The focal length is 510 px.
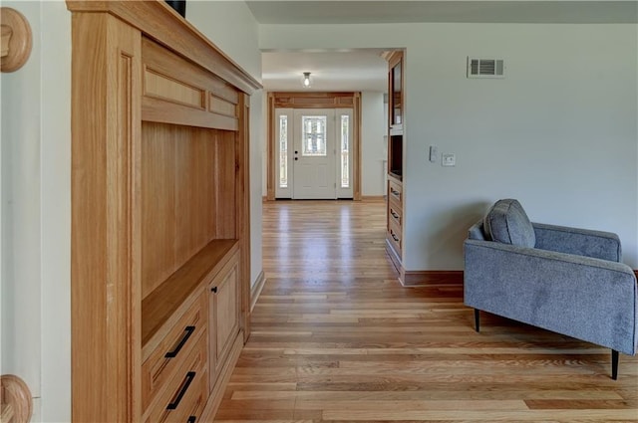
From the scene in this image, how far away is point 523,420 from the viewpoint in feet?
7.55

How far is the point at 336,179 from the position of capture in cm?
1106

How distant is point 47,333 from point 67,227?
0.22 metres

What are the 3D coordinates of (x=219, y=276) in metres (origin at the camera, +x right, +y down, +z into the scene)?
(-0.47, 0.30, 2.38)

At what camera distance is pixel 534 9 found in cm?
380

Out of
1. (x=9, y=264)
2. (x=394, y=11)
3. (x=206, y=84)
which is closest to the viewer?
(x=9, y=264)

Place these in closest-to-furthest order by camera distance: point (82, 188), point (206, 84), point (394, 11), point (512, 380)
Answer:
point (82, 188), point (206, 84), point (512, 380), point (394, 11)

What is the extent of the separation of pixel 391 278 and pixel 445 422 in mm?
2523

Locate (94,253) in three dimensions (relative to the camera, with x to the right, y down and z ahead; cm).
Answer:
(-49, 9, 110)

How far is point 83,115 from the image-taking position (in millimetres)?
1077

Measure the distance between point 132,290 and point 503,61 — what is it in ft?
12.9

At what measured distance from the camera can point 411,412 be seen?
2.38m

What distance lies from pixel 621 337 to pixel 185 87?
248cm

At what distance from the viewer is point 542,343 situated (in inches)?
126

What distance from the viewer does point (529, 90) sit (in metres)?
4.32

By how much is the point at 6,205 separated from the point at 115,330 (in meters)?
0.40

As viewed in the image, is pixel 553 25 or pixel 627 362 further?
pixel 553 25

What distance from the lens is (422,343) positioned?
3199 mm

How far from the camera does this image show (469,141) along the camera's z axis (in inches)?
172

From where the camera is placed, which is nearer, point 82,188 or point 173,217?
point 82,188

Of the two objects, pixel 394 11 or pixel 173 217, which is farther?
pixel 394 11

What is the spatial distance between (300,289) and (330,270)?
728mm

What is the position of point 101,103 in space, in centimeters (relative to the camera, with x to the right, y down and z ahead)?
(-46, -23, 108)
